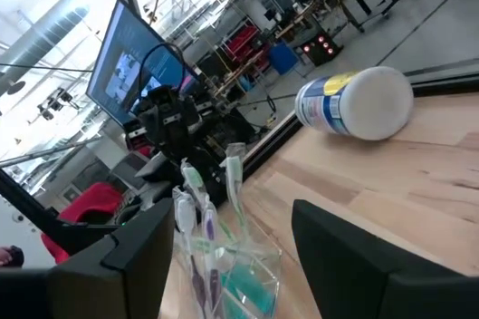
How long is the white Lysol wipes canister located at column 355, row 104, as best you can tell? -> 209 mm.
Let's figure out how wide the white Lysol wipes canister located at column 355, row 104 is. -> 94 mm.
